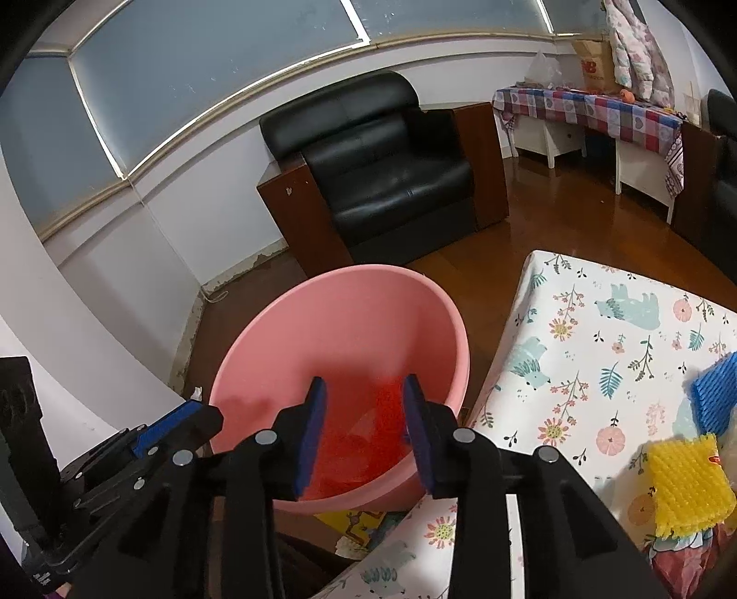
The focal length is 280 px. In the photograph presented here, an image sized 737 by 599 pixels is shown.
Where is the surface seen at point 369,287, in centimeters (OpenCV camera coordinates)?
(0.2, -2.4, 27.7)

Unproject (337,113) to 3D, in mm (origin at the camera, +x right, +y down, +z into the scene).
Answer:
(-142, -961, 1124)

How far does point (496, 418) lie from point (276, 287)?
138.9 centimetres

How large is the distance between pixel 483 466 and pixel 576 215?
140.2 cm

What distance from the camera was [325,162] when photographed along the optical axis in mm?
1164

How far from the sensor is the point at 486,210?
1.041 meters

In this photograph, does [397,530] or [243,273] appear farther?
[243,273]

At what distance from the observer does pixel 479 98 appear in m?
1.348

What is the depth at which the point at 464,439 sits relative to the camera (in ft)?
0.248

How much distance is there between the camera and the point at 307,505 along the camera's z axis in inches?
5.14

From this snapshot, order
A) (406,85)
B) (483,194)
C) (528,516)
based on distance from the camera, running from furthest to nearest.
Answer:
1. (406,85)
2. (483,194)
3. (528,516)

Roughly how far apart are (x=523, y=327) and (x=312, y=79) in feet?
5.128

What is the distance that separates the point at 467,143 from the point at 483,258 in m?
0.438

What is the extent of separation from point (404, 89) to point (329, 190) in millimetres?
722

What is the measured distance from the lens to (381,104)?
1.127 m

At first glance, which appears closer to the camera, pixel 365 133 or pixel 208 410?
pixel 208 410

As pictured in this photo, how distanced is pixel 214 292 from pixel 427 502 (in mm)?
1907

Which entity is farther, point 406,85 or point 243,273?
point 243,273

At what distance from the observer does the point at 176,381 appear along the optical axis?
1.108 metres

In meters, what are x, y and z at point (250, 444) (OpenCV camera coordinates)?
(-0.034, 0.039, 0.073)

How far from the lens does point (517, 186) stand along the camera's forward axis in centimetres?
131.8

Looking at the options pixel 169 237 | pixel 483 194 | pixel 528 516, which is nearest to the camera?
pixel 528 516

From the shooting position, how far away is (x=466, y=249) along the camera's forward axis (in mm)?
1071
